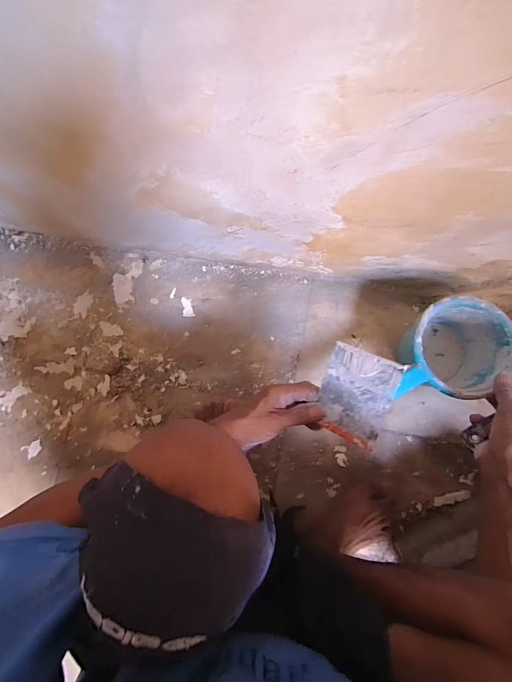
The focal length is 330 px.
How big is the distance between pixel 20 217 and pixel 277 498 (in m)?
0.666

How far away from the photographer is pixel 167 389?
2.012ft

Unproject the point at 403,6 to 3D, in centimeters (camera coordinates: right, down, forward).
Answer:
(7.8, -17.8, 17.4)

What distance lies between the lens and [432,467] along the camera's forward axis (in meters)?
0.566

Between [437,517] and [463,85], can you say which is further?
[437,517]

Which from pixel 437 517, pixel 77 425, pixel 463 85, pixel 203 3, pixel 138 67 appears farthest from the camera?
pixel 77 425

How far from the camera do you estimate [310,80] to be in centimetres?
22.6

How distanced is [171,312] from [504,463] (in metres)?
0.545

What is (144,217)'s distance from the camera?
51.7 centimetres

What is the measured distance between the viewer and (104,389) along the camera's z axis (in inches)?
24.48

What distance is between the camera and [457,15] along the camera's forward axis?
17.3 centimetres

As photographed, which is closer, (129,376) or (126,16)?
(126,16)

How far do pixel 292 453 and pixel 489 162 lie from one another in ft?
1.602

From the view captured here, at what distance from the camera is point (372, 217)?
39.3 centimetres

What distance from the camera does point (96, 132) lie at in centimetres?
32.3

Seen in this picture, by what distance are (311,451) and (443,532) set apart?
0.236 metres

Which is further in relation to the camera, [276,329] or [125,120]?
[276,329]

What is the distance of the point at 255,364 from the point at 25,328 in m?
0.454

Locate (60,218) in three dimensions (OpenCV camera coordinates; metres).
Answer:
(-0.336, -0.209, 0.562)

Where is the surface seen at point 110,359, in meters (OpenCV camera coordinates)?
(-0.277, 0.035, 0.625)

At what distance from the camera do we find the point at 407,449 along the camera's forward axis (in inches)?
22.45

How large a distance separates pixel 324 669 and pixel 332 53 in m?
0.448

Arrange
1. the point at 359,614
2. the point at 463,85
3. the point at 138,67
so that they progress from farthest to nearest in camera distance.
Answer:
1. the point at 359,614
2. the point at 138,67
3. the point at 463,85
